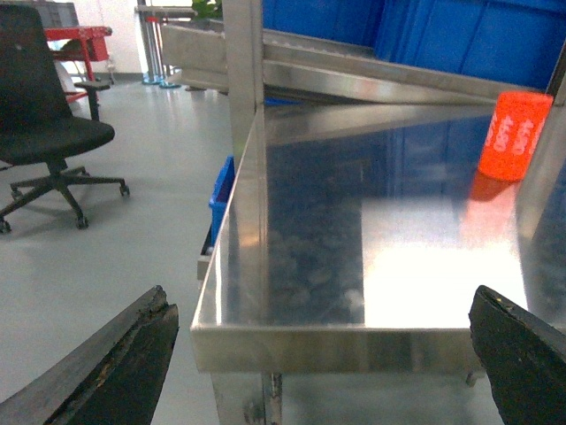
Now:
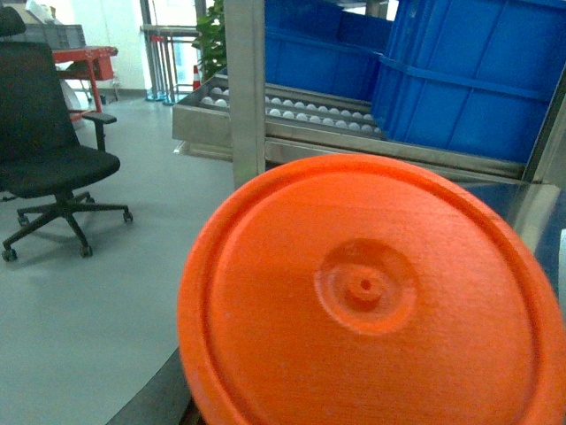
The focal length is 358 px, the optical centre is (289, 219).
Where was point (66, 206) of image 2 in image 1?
[60, 178]
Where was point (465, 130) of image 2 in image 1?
[479, 53]
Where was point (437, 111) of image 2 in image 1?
[448, 31]
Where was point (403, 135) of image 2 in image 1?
[411, 62]
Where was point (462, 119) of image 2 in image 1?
[475, 39]
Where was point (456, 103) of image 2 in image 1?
[470, 20]
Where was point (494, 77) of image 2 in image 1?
out of view
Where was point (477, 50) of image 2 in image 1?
out of view
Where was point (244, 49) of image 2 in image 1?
out of view
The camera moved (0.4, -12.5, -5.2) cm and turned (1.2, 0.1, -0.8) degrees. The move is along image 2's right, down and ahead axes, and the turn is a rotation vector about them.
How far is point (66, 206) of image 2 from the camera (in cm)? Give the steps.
Match in image 1: (60, 178)
Lens distortion: small
Without the rotation = (60, 178) rotated by (-1.2, -0.1, 0.8) degrees = (60, 182)
Shift in y = 182 - 206 = -24 px
Pixels from centre = 182 - 219 = -37 px
Depth = (focal length * move down - pixels from centre * move ahead) / shift = (358 * (-12.5) - (-37) * (-5.2)) / (-24) = (-4475 - 192.4) / (-24) = -4667.4 / (-24) = 194.5 cm
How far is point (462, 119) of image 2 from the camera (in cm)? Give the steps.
Match in image 1: (475, 39)
Lens distortion: small
Without the rotation = (475, 39) rotated by (-1.2, -0.1, 0.8) degrees = (475, 51)
Shift in y = 51 - 119 = -68 px
Pixels from centre = 51 - 219 = -168 px
Depth = (focal length * move down - pixels from centre * move ahead) / shift = (358 * (-12.5) - (-168) * (-5.2)) / (-68) = (-4475 - 873.6) / (-68) = -5348.6 / (-68) = 78.7 cm
